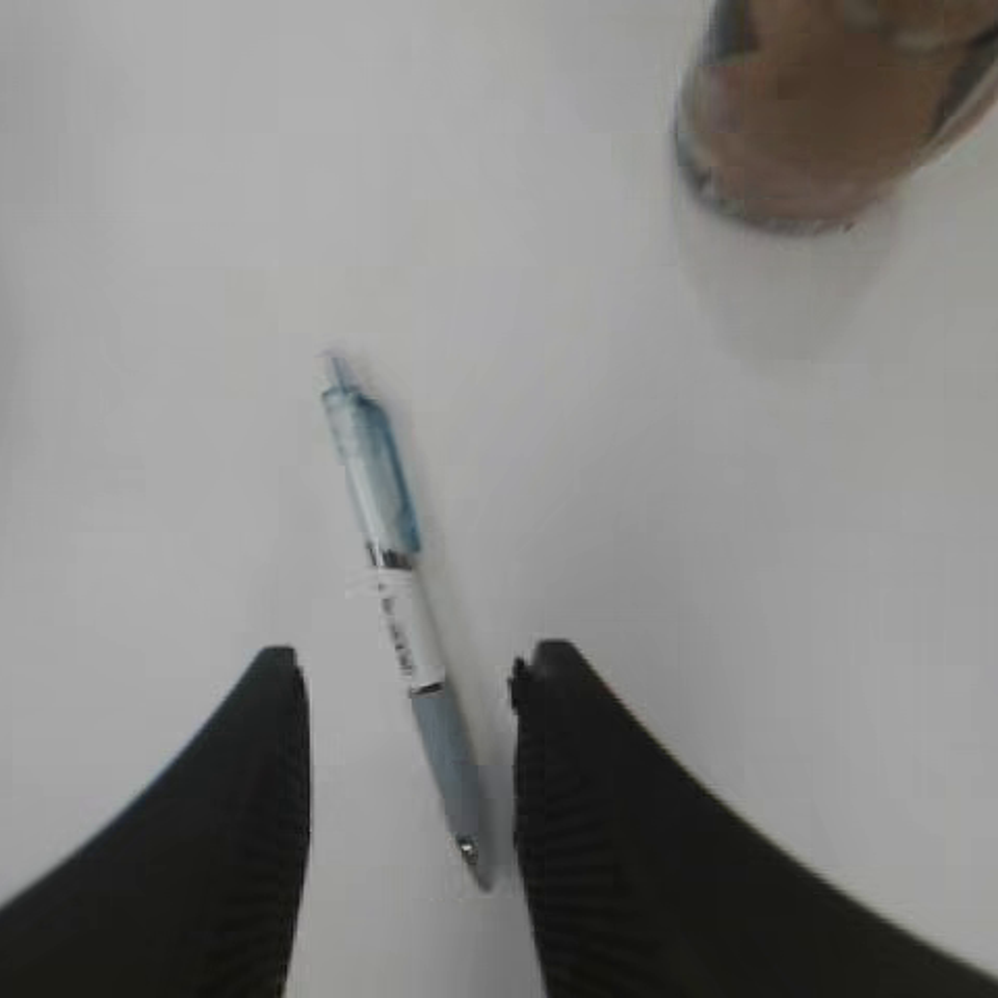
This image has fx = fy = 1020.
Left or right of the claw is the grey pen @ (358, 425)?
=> left
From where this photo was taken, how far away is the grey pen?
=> Depth: 275 millimetres.
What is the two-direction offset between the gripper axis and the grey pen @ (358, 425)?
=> Move 10 millimetres to the left and 32 millimetres down.
